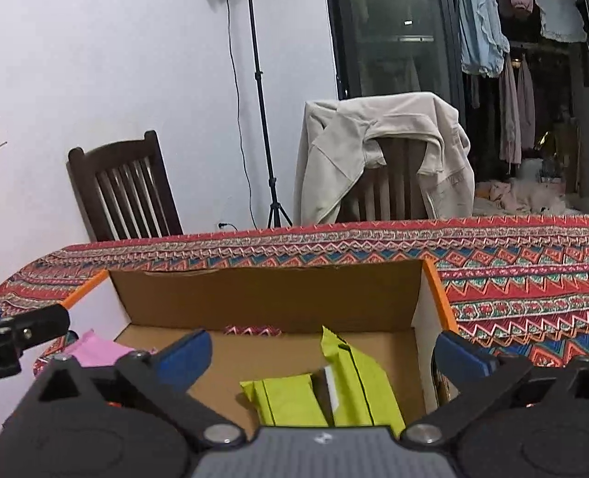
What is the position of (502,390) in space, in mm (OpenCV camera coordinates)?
(47, 35, 63)

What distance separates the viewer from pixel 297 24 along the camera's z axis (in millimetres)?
1546

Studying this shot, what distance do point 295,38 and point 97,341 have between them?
174.6 cm

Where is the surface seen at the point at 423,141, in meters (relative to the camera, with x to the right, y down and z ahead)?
(0.390, -0.303, 0.971)

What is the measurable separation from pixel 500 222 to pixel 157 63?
123.6 centimetres

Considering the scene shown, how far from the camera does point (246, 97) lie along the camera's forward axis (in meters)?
1.632

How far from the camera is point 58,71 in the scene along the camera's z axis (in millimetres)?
678

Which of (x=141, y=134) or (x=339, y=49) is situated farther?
(x=339, y=49)

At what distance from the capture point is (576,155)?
262.6 centimetres

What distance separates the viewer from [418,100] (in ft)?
3.118

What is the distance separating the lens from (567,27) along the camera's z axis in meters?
1.674

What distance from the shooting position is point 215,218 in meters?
1.520

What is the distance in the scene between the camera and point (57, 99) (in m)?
0.690

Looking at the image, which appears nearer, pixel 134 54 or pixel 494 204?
pixel 134 54

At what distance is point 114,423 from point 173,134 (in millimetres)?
1327

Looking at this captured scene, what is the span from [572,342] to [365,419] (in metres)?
0.206

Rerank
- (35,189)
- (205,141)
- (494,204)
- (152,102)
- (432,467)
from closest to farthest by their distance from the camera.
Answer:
1. (432,467)
2. (35,189)
3. (152,102)
4. (205,141)
5. (494,204)

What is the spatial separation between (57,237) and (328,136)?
2.733 feet

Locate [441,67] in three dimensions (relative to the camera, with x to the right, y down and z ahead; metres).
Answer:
(0.790, -0.962, 1.605)

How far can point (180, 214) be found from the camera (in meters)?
1.268

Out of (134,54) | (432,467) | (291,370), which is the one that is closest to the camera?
(432,467)

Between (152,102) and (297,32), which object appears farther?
(297,32)

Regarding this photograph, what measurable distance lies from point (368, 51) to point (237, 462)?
2.005m
